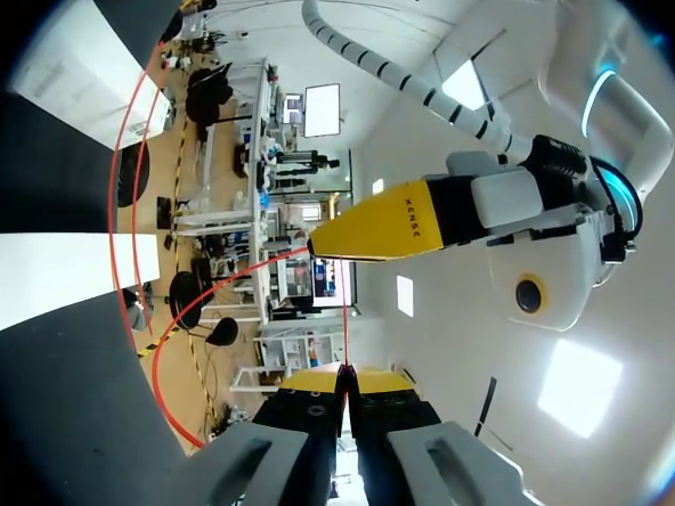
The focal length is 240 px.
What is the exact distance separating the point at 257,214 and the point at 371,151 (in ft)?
13.644

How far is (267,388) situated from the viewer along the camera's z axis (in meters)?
2.428

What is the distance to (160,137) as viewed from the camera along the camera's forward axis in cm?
128.4

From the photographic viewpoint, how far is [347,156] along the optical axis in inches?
223.86

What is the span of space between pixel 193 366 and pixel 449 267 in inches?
109.36

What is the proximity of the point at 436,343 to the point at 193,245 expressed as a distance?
299.4cm

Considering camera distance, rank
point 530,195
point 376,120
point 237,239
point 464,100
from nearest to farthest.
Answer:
point 530,195, point 464,100, point 237,239, point 376,120

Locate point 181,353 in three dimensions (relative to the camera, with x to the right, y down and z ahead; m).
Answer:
(-1.271, 0.799, 1.524)

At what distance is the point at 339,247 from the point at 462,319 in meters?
2.585

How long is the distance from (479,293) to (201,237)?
9.126ft

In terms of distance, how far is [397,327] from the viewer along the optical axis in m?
4.032

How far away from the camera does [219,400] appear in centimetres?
200.2

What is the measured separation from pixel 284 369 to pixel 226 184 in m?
2.695

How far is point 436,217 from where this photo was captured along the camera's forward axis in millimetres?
81

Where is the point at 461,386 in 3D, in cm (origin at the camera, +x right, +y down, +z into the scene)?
(135.1, 146.9, 209.0)

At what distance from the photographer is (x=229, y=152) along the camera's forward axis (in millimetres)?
3152

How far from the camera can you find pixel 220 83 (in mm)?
1214

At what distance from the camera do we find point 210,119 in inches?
55.42

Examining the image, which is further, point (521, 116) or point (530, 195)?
point (521, 116)

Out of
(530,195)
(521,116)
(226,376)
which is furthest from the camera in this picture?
(226,376)

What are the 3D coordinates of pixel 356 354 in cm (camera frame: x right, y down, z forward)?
(37.7, 210.2, 464.4)

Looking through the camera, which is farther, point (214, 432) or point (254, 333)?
point (254, 333)

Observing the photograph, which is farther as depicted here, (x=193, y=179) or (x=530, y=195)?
(x=193, y=179)
